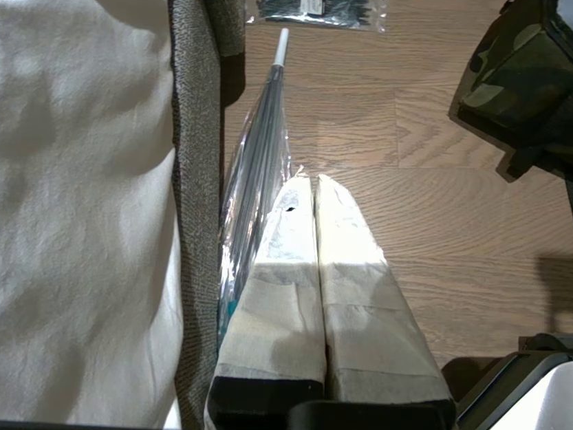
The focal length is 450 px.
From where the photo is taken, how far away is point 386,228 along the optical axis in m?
0.611

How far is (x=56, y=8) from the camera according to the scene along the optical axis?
17.6cm

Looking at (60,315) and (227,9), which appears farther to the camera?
(227,9)

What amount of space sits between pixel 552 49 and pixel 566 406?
14.59 inches

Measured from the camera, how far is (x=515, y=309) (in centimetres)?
59.8

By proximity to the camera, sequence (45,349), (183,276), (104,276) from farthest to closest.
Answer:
(183,276) → (104,276) → (45,349)

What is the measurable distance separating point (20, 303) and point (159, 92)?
0.574 feet

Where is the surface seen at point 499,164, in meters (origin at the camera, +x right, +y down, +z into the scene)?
(0.295, -0.071, 0.629)

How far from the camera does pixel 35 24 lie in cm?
16.4

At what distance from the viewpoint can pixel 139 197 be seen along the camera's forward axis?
254 mm

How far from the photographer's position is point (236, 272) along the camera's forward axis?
537 mm

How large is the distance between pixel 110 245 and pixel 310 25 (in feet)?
1.785

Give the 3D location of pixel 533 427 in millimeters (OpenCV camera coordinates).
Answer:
(225, 195, 414)

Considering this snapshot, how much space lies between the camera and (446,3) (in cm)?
66.6

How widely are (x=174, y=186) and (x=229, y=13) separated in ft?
0.974

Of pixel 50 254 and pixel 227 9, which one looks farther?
pixel 227 9

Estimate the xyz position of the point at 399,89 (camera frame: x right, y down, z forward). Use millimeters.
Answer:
(161, -181, 644)

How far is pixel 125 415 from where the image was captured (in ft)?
0.755

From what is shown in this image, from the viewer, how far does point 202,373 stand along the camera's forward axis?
40.2 cm

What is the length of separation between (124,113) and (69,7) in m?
0.062

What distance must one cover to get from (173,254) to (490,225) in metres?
0.471

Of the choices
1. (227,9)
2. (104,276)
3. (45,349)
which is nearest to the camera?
(45,349)
